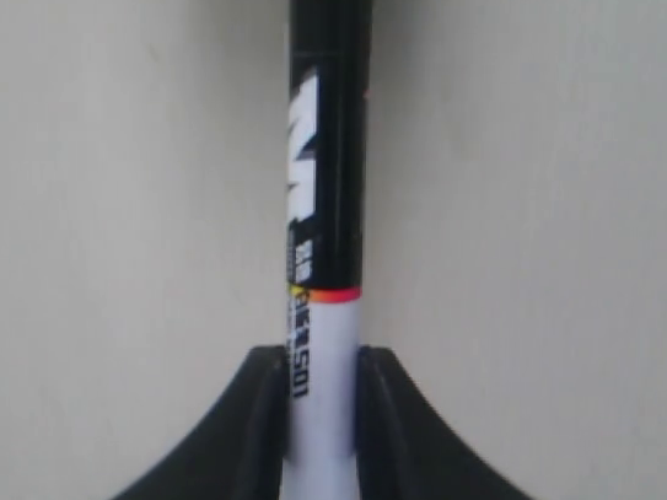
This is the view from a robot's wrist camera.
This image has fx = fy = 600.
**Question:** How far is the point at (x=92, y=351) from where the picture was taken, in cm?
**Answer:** Around 19.6 centimeters.

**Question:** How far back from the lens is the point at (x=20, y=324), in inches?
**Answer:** 8.0 inches from the camera.

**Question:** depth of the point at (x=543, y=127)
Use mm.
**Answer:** It's roughly 122 millimeters from the lens.

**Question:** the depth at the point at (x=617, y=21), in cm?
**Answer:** It's 11.1 centimeters away.

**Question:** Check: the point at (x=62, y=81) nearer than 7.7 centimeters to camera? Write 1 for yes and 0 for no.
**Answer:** 0

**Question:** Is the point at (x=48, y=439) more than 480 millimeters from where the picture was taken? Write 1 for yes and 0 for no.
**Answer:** 0

